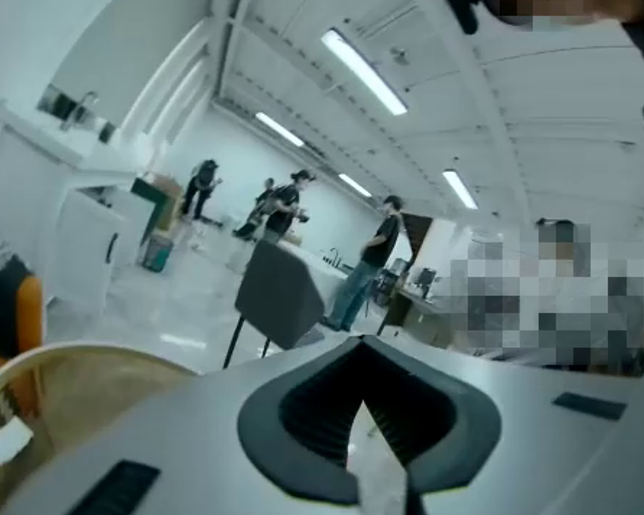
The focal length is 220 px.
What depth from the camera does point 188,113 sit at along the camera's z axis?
3.118 meters

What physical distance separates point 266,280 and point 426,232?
17.120 feet

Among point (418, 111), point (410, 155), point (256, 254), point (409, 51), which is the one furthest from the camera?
point (410, 155)

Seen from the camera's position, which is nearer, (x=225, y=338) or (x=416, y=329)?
(x=225, y=338)

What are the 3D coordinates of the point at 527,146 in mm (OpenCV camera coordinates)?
(2312, -1231, 1601)

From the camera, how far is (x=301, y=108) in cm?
351.7

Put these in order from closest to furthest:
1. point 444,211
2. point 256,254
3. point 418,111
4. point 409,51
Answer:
point 256,254 < point 409,51 < point 418,111 < point 444,211

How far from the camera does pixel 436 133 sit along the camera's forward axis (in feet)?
7.878

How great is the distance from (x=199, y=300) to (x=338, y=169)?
4.260 m

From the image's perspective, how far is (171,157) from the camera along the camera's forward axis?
3542 mm

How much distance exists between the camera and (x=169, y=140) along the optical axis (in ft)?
10.077

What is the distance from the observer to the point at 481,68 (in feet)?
3.764

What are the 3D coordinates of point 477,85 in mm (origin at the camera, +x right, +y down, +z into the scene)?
(1291, -1468, 1219)

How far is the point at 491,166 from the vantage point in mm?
2355

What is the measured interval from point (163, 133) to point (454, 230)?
18.923 ft

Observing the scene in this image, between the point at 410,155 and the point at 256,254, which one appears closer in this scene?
the point at 256,254

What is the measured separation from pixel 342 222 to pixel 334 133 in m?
2.093

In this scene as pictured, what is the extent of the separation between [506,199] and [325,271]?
3.374 metres

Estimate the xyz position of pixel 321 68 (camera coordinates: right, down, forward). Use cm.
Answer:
(-9.7, -245.8, 224.6)

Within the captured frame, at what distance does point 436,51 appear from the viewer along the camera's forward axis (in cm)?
126.0

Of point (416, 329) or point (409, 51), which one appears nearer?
point (409, 51)

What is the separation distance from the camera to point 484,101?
132.4 cm

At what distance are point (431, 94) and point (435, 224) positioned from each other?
375.8 centimetres
